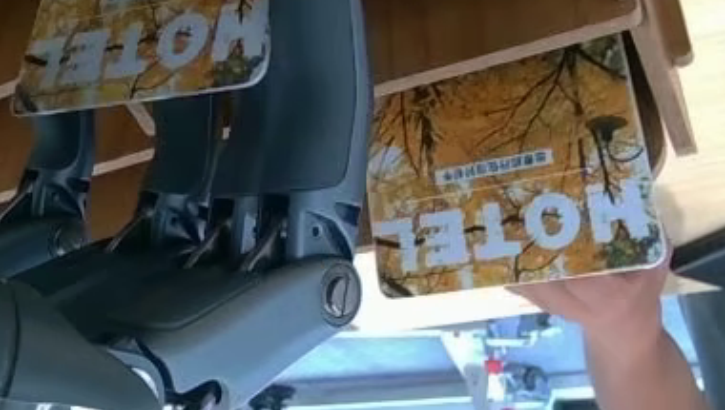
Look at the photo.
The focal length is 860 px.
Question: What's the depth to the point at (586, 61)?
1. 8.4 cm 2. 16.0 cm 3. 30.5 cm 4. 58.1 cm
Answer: 2

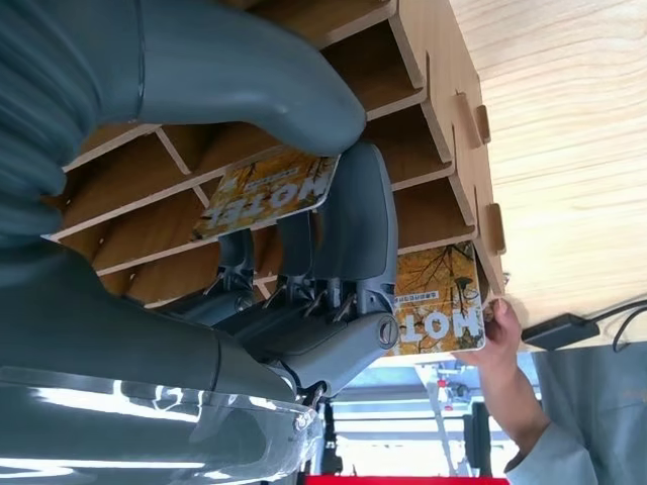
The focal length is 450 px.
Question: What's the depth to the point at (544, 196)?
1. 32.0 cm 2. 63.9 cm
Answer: 1

